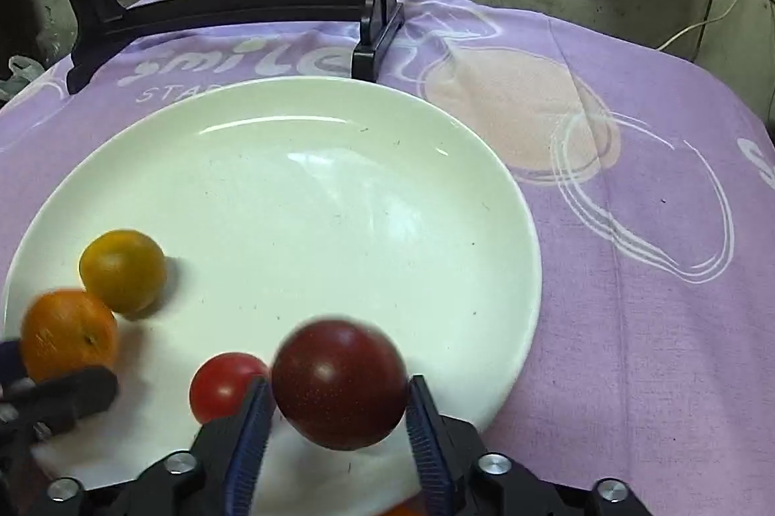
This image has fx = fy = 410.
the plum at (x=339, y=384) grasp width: 41mm
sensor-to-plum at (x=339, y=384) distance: 108mm
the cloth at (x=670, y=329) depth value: 152mm
